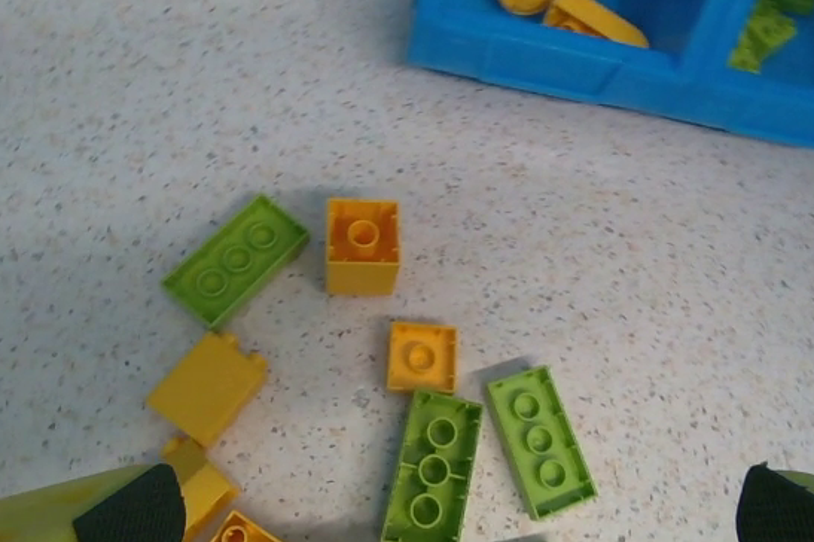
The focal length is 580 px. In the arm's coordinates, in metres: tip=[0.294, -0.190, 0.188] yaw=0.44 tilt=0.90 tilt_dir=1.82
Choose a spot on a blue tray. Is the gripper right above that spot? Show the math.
Blue tray: at (685, 6)
Spot straight below the gripper: (368, 521)
Gap right in the image ≈ 0.144 m
Gap up in the image ≈ 0.254 m
Image right, in the arm's axes = (cos(yaw), sin(yaw)) = (cos(0.44), sin(0.44)) = (0.905, 0.426)
Image up, in the arm's axes = (-sin(yaw), cos(yaw)) = (-0.426, 0.905)
Move = gap right · image right + gap up · image up = 0.144 · (0.905, 0.426) + 0.254 · (-0.426, 0.905) = (0.022, 0.291) m
Goal = tip + move = (0.294, -0.190) + (0.022, 0.291) = (0.316, 0.101) m
Length of the move = √(0.022² + 0.291²) = 0.292 m
Lined up (within 0.02 m)? 0.292 ≥ 0.02, so no
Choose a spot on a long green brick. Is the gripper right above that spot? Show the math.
Long green brick: at (441, 441)
Spot straight below the gripper: (368, 521)
Gap right in the image ≈ 0.027 m
Gap up in the image ≈ 0.032 m
Image right, in the arm's axes = (cos(yaw), sin(yaw)) = (cos(0.44), sin(0.44)) = (0.905, 0.426)
Image up, in the arm's axes = (-sin(yaw), cos(yaw)) = (-0.426, 0.905)
Move = gap right · image right + gap up · image up = 0.027 · (0.905, 0.426) + 0.032 · (-0.426, 0.905) = (0.011, 0.040) m
Goal = tip + move = (0.294, -0.190) + (0.011, 0.040) = (0.305, -0.150) m
Length of the move = √(0.011² + 0.040²) = 0.041 m
Lined up (within 0.02 m)? 0.041 ≥ 0.02, so no
